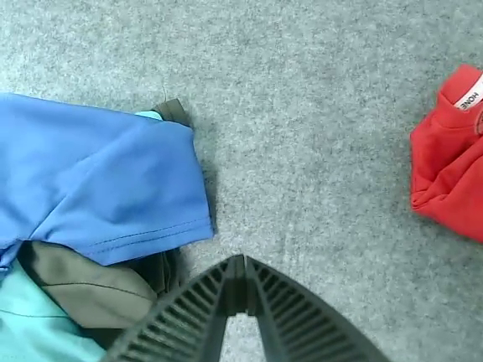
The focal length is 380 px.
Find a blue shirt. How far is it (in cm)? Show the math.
Position in the image: (103, 183)
Opposite edges: (106, 110), (106, 264)
Size in pixels = 264 - 110 = 154 px
Real size ≈ 10.9 cm
Distance from the camera = focal length × real size / size in pixels = 380 × 10.9 / 154 = 26.9 cm
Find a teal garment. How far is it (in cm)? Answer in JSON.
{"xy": [39, 338], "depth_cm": 24.7}
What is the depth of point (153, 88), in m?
0.33
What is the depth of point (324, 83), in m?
0.30
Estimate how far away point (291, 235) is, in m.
0.29
